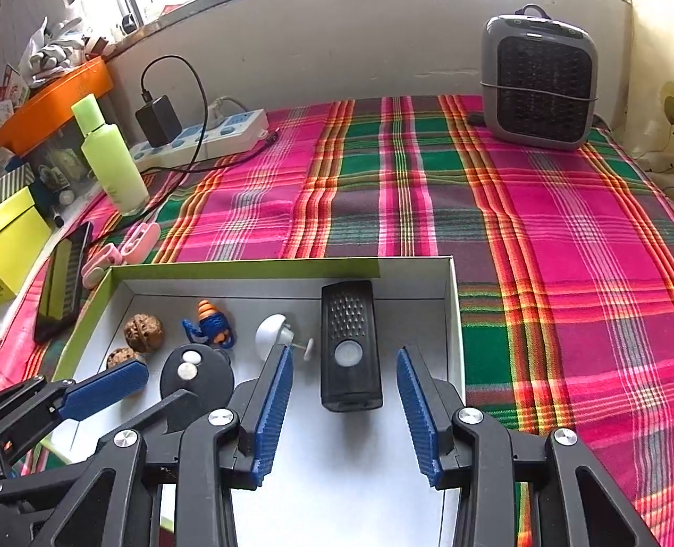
Operator: Say the depth of the green bottle @ 113,161.
Robot: ~11 inches
Operator: Estimate the distance between the camera and the grey heater @ 538,81.
Robot: ~9 inches
Operator: Give the depth of the white knob @ 271,333 relative to the camera.
Robot: ~6 inches
Operator: If I drew a straight line from the black rectangular remote @ 350,347 to the green bottle @ 113,161, how long would it be?
Robot: ~13 inches
Operator: For this image, determine the depth of the black phone @ 62,283.
Robot: ~10 inches
Operator: Nearer to camera: the black oval remote @ 195,376, or point 348,90?
Robot: the black oval remote @ 195,376
Operator: Measure the black oval remote @ 195,376 to the grey heater @ 538,81, straight line.
Robot: ~14 inches
Operator: Distance of point 446,259 from the lens?
Robot: ~6 inches
